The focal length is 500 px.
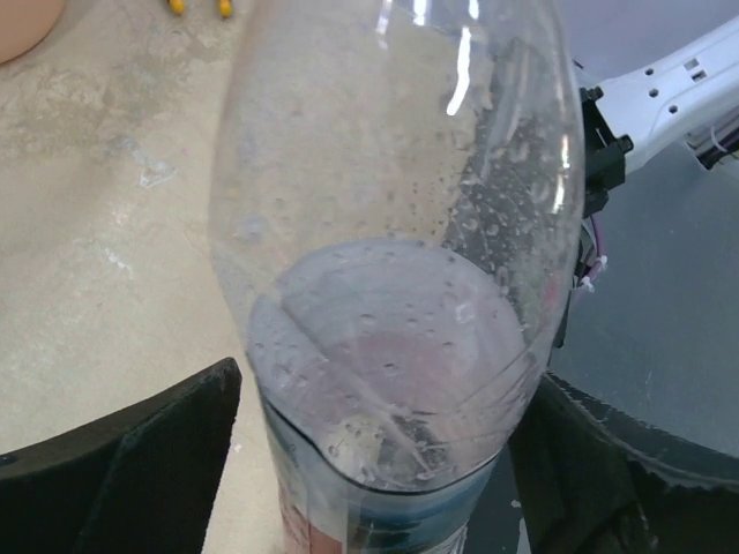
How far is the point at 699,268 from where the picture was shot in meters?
0.557

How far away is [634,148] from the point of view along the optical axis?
1.150ft

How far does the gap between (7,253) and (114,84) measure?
0.168 meters

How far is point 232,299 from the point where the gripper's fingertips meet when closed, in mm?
243

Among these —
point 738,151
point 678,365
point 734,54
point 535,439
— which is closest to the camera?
point 535,439

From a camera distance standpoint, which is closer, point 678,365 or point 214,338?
point 214,338

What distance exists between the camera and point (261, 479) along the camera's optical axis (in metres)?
0.344

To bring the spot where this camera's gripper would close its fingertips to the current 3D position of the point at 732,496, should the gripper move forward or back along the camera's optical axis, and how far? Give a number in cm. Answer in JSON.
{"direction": "back", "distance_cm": 10.2}

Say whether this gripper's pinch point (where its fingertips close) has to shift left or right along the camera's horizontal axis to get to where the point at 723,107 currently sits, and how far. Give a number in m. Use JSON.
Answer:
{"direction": "right", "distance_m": 0.252}

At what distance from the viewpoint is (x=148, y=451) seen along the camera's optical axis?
90mm

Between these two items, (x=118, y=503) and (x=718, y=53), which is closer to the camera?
(x=118, y=503)

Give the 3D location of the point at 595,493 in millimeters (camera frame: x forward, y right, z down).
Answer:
(78, 37, 35)

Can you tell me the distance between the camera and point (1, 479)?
0.216ft

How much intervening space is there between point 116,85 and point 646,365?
1.805 ft

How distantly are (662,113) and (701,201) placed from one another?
0.344m

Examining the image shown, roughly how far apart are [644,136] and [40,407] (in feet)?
1.465

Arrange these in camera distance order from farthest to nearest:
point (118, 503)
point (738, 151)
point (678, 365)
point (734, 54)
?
point (738, 151)
point (678, 365)
point (734, 54)
point (118, 503)

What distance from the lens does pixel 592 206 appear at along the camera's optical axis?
1.241 ft

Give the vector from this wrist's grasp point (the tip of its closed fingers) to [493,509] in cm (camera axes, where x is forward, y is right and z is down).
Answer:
(22.4, 9.2, 15.3)

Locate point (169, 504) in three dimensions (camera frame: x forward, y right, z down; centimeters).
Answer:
(9.9, -3.9, 4.4)

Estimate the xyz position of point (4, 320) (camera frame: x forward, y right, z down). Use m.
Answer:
(0.338, -0.238, 0.028)

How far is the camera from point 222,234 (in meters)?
0.395

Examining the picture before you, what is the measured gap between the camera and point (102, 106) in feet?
1.379

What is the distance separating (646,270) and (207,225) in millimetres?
452

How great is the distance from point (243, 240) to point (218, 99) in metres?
0.152

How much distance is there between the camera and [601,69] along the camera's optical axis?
629mm

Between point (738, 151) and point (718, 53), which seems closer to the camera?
point (718, 53)
